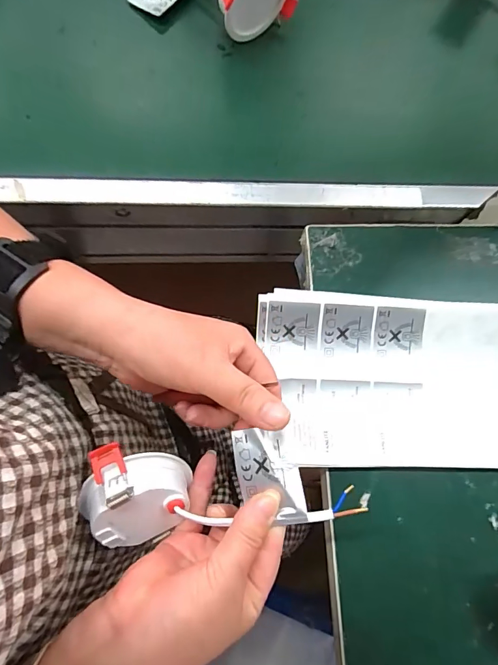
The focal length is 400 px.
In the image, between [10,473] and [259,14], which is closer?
[10,473]

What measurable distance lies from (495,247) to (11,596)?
16.24 inches

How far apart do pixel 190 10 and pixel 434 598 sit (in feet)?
1.842

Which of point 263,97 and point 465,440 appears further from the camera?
point 263,97

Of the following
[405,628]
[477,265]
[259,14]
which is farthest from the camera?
[259,14]

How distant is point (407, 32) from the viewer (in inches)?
18.01

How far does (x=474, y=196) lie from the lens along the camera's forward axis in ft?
1.295

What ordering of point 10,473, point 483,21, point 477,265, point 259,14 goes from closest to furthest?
point 10,473, point 477,265, point 259,14, point 483,21

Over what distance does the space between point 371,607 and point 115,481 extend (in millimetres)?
202

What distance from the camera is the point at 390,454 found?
0.956ft

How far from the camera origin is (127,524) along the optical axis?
248mm

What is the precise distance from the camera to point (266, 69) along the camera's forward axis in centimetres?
41.2

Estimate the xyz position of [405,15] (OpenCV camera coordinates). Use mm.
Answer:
(168, -332, 452)

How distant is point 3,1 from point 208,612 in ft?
1.776

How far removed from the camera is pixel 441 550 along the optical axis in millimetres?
284

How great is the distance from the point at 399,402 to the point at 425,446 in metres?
0.037

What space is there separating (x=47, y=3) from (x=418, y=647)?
0.635m

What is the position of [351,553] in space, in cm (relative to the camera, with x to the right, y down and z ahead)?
(7.6, 16.4, 28.2)

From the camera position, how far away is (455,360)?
0.316m

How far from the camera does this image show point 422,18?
1.459 ft

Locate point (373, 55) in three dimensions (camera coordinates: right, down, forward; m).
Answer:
(0.144, -0.311, 0.482)

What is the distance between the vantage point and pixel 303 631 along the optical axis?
33.39 inches

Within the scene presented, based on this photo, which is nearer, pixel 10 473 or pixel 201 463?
pixel 10 473
